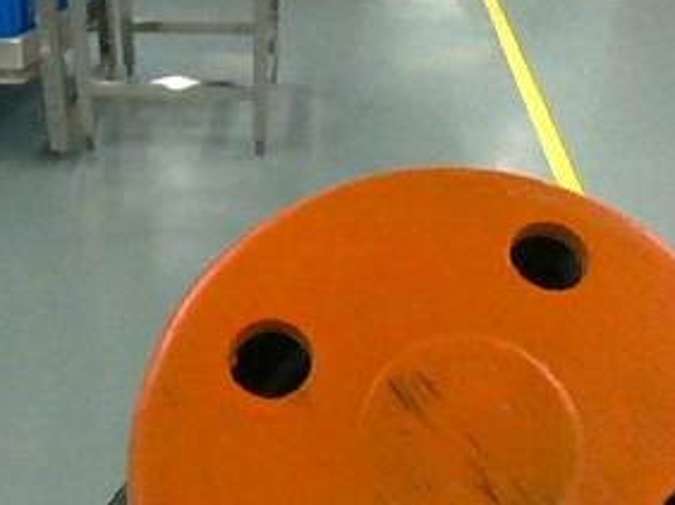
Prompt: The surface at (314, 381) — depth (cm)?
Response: 6.6 cm, roughly.

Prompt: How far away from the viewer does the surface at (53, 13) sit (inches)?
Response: Looks like 91.2 in.

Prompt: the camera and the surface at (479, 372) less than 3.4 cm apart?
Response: No.

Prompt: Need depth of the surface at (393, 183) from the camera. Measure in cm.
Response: The depth is 7.5 cm.

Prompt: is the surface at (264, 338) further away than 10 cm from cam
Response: No.

